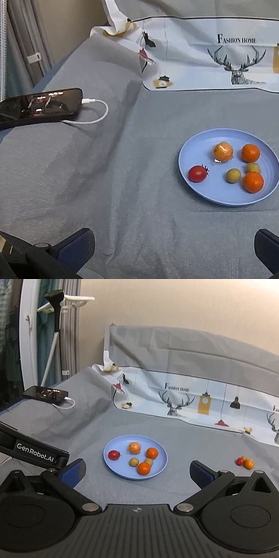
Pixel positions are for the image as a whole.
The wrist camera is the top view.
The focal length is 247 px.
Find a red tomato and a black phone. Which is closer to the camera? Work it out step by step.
Red tomato: at (197, 174), depth ~ 43.6 cm
Black phone: at (38, 107), depth ~ 34.4 cm
Compare the depths: 34.4 < 43.6
Answer: black phone
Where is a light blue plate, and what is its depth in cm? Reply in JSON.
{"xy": [203, 193], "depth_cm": 43.0}
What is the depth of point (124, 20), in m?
0.530
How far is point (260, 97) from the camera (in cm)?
63.0
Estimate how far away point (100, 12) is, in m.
0.788
